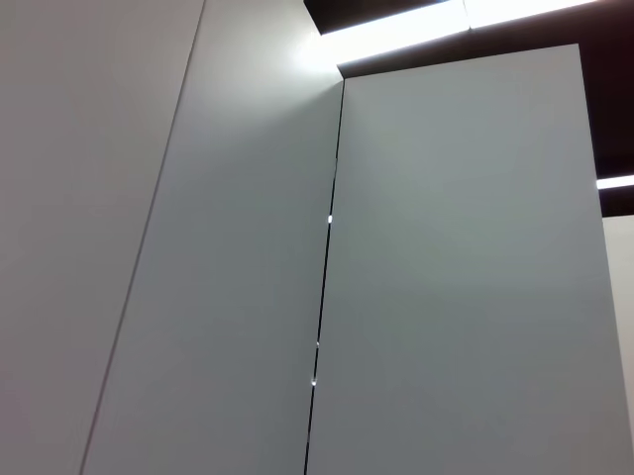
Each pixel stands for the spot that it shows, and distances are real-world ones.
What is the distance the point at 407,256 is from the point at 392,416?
24.9cm

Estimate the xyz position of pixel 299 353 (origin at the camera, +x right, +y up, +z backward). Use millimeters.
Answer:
(-16, -168, -889)

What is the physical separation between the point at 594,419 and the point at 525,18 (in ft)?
8.329

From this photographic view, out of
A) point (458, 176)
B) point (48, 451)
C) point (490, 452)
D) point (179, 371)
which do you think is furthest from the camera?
point (458, 176)

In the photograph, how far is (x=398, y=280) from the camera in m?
0.942

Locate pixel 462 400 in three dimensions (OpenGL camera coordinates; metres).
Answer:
(0.204, -0.216, -0.817)

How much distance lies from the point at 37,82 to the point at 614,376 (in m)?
0.717

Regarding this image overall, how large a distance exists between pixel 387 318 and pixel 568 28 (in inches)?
96.84

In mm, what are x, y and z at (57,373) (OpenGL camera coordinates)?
(-198, -105, -479)

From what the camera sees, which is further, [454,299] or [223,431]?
[454,299]

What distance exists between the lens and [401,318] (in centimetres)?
90.9

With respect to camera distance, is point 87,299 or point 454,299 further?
point 454,299

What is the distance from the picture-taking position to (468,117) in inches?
40.46

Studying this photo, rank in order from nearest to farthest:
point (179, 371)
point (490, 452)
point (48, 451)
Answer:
1. point (48, 451)
2. point (179, 371)
3. point (490, 452)

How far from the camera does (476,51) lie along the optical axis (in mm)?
3093

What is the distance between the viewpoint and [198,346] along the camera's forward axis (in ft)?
2.141

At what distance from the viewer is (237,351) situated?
72.4 cm

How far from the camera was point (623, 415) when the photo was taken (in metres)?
0.734

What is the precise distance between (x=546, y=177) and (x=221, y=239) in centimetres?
51.6

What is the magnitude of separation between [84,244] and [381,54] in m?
2.994

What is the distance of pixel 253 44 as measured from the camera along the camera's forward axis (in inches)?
31.75

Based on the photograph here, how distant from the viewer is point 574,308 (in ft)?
2.672

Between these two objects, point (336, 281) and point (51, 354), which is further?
point (336, 281)
